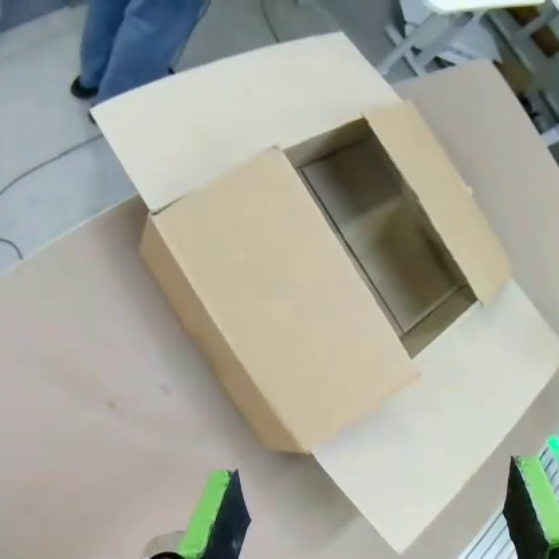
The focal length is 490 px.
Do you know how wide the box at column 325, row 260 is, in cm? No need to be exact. 23 centimetres.
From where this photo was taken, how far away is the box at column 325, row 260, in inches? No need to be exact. 16 inches.
